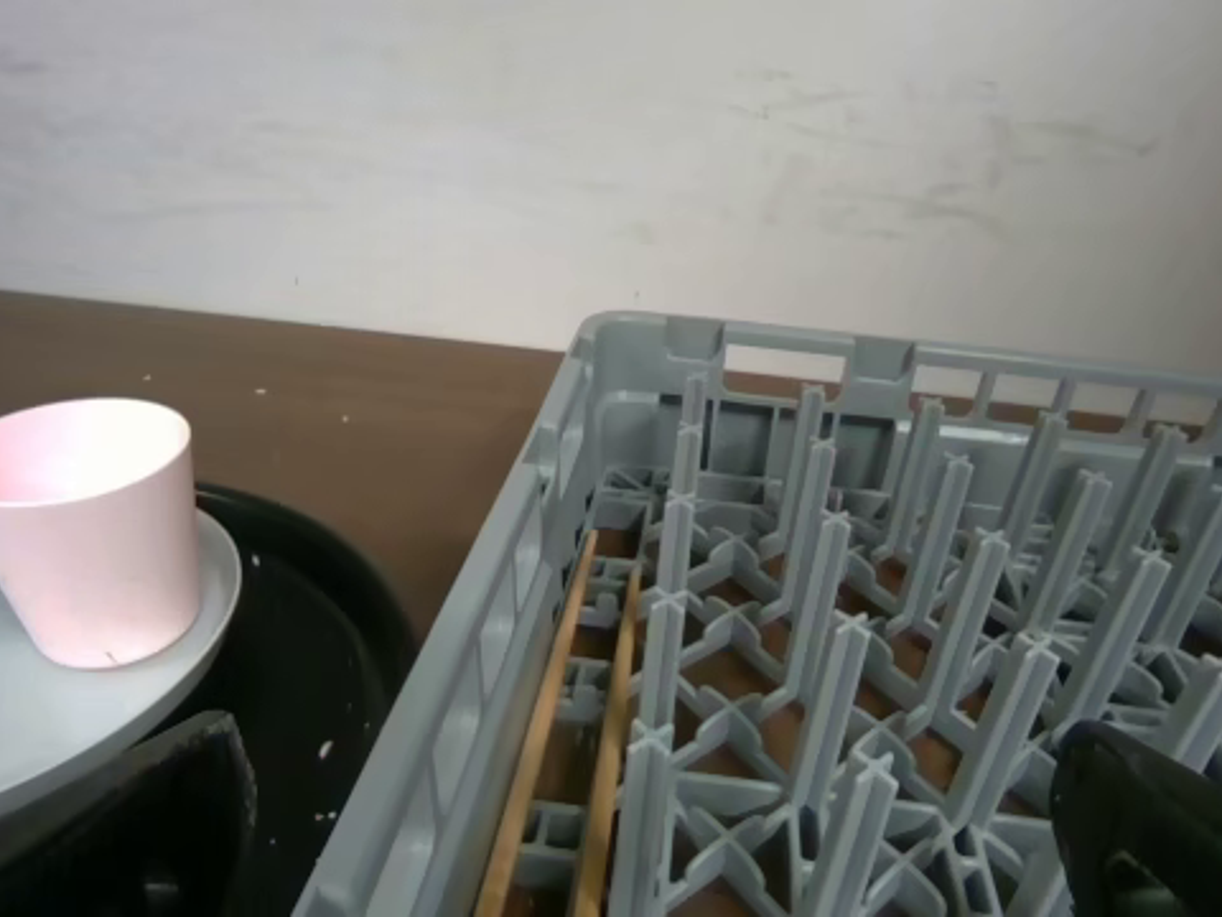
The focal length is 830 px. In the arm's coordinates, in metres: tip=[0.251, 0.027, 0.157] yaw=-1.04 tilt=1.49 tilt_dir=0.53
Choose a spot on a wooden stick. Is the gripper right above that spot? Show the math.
Wooden stick: at (502, 862)
Spot straight below the gripper: below the picture
Error right in the picture ≈ -0.032 m
Error up in the picture ≈ 0.087 m
Picture right, in the arm's axes = (cos(yaw), sin(yaw)) = (cos(-1.04), sin(-1.04)) = (0.506, -0.862)
Picture up, in the arm's axes = (-sin(yaw), cos(yaw)) = (0.862, 0.506)
Move = error right · picture right + error up · picture up = -0.032 · (0.506, -0.862) + 0.087 · (0.862, 0.506) = (0.059, 0.072) m
Goal = tip + move = (0.251, 0.027) + (0.059, 0.072) = (0.310, 0.099) m
Length of the move = √(0.059² + 0.072²) = 0.093 m
Lined up (within 0.02 m)? 0.093 ≥ 0.02, so no
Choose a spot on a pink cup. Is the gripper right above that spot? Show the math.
Pink cup: at (113, 510)
Spot straight below the gripper: below the picture
Error right in the picture ≈ -0.174 m
Error up in the picture ≈ 0.165 m
Picture right, in the arm's axes = (cos(yaw), sin(yaw)) = (cos(-1.04), sin(-1.04)) = (0.506, -0.862)
Picture up, in the arm's axes = (-sin(yaw), cos(yaw)) = (0.862, 0.506)
Move = error right · picture right + error up · picture up = -0.174 · (0.506, -0.862) + 0.165 · (0.862, 0.506) = (0.054, 0.233) m
Goal = tip + move = (0.251, 0.027) + (0.054, 0.233) = (0.305, 0.260) m
Length of the move = √(0.054² + 0.233²) = 0.239 m
Lined up (within 0.02 m)? 0.239 ≥ 0.02, so no
